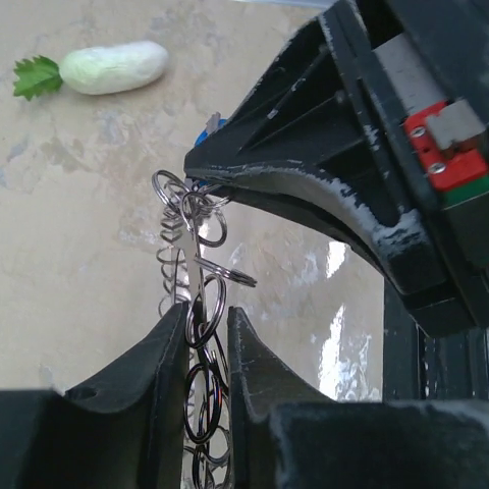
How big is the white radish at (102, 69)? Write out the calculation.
Actual size ≈ 12.8 cm
Opposite edges: (60, 75), (167, 61)
Size in pixels = √((167 - 60)² + (75 - 61)²) = 108 px
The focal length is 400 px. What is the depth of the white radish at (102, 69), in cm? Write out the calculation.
Distance = focal length · actual size / size in pixels = 400 · 12.8 / 108 = 47.4 cm
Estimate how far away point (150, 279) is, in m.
0.423
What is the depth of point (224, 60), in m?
0.525
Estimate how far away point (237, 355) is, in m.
0.097
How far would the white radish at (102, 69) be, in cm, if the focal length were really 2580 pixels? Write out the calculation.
Distance = focal length · actual size / size in pixels = 2580 · 12.8 / 108 = 305.8 cm
